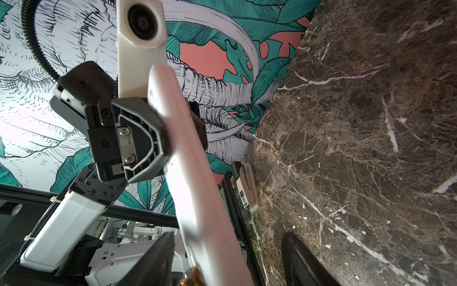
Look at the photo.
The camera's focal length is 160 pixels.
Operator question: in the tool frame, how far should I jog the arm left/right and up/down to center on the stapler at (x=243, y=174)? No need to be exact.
Right by 2 inches, down by 8 inches

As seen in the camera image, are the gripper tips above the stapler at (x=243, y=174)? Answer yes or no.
No

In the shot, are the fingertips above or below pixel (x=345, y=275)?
Above

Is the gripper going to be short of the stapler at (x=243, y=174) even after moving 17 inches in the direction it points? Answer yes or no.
No

